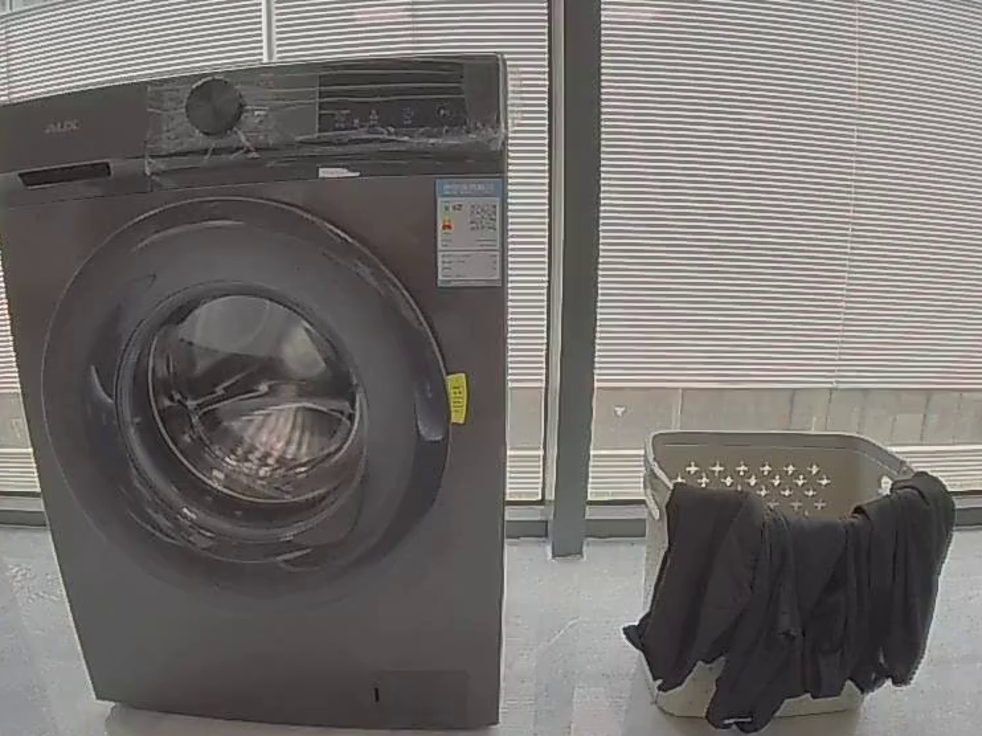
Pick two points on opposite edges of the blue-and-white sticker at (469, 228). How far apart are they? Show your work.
Real span ≈ 10.7 cm
Opposite edges: (469, 179), (470, 286)
Span in pixels = √((470 − 469)² + (286 − 179)²) = 107 px
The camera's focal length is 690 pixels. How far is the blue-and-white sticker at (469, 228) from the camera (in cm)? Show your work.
Distance from the camera = focal length × real span ÷ span in pixels = 690 × 10.7 ÷ 107 = 69.0 cm
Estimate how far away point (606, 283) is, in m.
1.33
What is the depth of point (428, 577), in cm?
79.9
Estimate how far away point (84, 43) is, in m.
1.21
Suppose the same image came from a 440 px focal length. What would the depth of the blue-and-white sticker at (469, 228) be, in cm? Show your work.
Distance from the camera = focal length × real span ÷ span in pixels = 440 × 10.7 ÷ 107 = 44.0 cm
